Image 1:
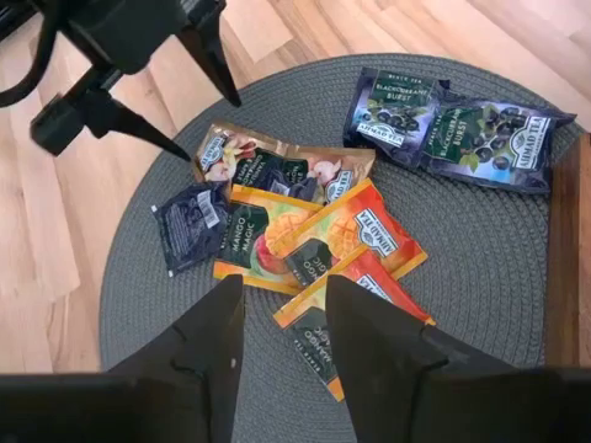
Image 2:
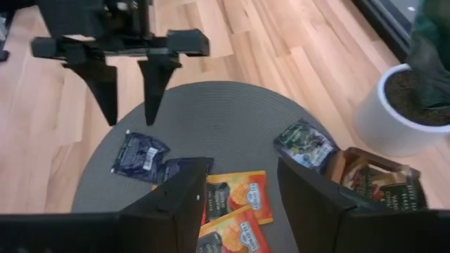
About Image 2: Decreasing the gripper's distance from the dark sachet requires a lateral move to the left.
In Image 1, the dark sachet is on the left.
